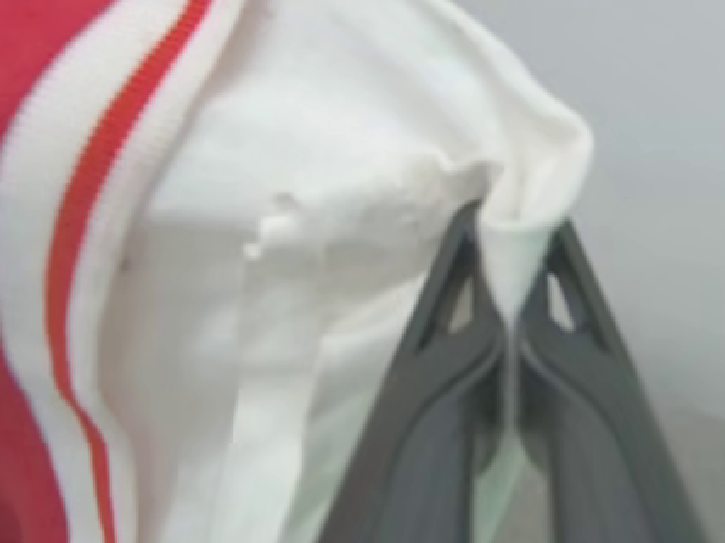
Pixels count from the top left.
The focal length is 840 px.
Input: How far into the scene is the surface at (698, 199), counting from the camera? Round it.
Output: 58 centimetres, roughly.
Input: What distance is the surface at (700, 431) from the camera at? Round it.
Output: Roughly 52 centimetres.
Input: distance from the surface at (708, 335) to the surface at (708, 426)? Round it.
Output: Close to 15 centimetres.
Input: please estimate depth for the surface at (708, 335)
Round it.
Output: Looks like 65 centimetres.
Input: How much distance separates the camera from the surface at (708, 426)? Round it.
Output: That's 53 centimetres.
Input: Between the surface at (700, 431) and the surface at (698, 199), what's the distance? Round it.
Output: approx 17 centimetres
